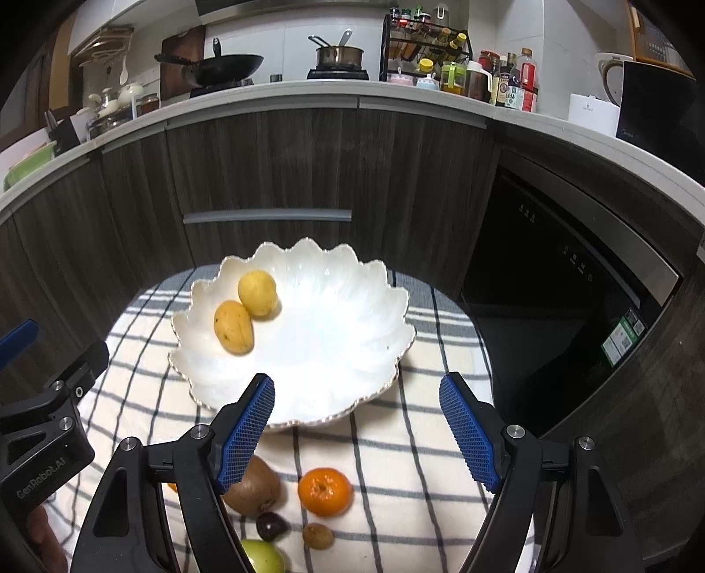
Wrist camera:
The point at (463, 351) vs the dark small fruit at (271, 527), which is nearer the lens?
The dark small fruit at (271, 527).
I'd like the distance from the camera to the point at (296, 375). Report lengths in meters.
0.304 metres.
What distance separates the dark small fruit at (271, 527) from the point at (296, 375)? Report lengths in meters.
0.176 metres.
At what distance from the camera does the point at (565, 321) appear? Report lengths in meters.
0.394 metres.
